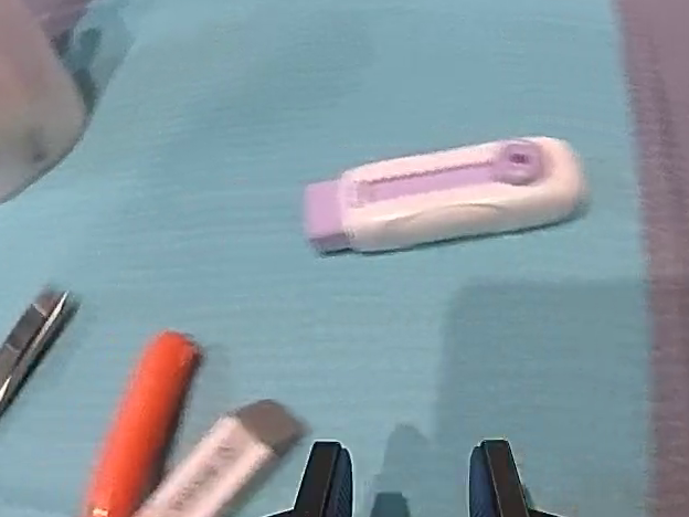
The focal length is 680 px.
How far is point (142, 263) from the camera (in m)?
0.210
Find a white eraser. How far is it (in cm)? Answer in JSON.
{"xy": [211, 482], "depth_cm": 15.8}
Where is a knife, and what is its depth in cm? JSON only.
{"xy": [1, 393], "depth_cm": 18.9}
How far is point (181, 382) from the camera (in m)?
0.179
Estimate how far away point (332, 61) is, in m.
0.245
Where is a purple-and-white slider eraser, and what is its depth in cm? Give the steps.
Location: (448, 194)
Edge pixels: (304, 219), (584, 173)
Apparent size = sqrt((584 - 304)^2 + (219 - 173)^2) = 284 px
True size ≈ 8.0 cm
Depth = focal length * true size / apparent size = 680 * 8.0 / 284 = 19.2 cm
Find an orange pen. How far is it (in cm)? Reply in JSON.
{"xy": [145, 438], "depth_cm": 16.6}
